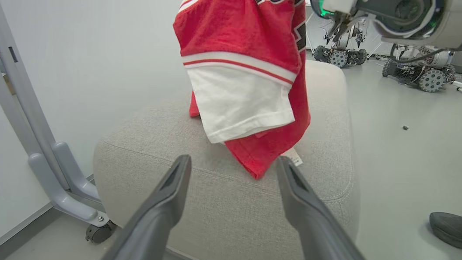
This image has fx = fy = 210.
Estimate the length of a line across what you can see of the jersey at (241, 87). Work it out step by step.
True size ≈ 15.0 cm
Edges: (193, 90), (305, 85)
Size in pixels = √((305 − 193)² + (90 − 85)²) = 112 px
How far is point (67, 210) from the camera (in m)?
0.607
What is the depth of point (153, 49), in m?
0.895
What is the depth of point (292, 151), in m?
0.370
